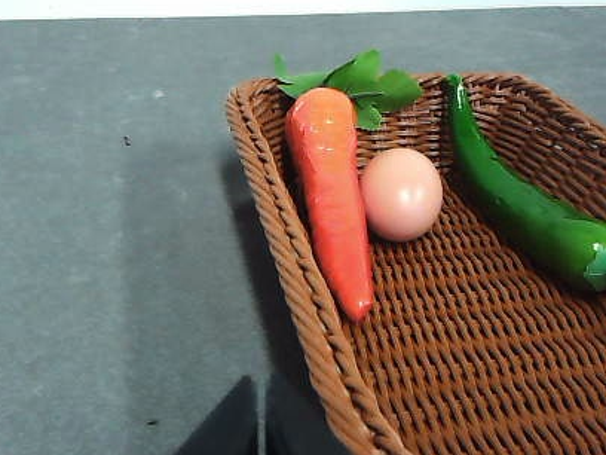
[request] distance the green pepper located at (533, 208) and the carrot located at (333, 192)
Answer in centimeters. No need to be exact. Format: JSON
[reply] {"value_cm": 10}
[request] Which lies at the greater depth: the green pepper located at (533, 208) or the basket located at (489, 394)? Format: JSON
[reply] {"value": "green pepper"}
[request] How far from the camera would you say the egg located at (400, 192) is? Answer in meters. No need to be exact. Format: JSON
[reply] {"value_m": 0.34}
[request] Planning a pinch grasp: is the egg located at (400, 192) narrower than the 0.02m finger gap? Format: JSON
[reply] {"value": false}
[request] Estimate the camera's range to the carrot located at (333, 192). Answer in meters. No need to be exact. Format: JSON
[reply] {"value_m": 0.33}
